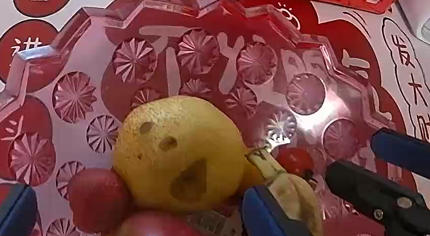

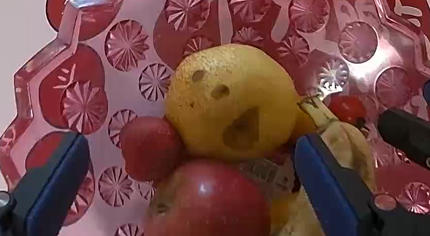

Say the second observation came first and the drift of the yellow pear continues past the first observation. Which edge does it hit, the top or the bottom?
The bottom
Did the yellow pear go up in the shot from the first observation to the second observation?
Yes
